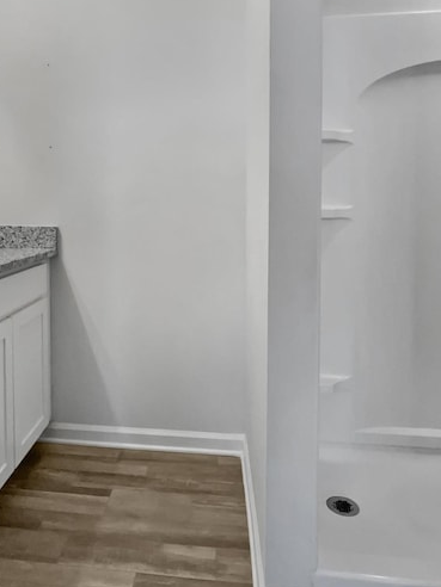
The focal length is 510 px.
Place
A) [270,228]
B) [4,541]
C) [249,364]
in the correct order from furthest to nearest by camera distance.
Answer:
1. [249,364]
2. [4,541]
3. [270,228]

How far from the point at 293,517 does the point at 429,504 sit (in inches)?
30.0

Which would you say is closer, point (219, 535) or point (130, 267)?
point (219, 535)

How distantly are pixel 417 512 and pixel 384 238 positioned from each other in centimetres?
101

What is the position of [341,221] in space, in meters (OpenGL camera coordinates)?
(0.47, 0.29, -2.12)

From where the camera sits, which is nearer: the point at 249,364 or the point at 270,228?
the point at 270,228

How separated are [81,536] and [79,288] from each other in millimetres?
1036

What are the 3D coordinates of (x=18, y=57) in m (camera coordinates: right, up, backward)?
(-0.88, 1.02, -2.15)

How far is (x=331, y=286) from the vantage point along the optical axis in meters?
2.13

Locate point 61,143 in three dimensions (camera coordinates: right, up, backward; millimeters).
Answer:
(-696, 653, -2180)

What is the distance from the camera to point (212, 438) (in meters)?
2.26

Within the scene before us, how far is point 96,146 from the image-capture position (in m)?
2.18

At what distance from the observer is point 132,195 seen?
2193mm

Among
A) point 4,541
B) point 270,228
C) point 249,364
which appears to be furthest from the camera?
point 249,364

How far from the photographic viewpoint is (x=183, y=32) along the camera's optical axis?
2140 millimetres

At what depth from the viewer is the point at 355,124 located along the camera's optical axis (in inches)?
82.0

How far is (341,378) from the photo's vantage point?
215 cm

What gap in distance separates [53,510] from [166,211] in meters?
1.25

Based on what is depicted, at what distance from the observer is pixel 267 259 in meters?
1.30

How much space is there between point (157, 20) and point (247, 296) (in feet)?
3.97

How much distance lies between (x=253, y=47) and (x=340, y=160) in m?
0.57

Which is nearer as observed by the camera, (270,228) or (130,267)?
(270,228)

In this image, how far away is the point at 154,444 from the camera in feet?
7.43
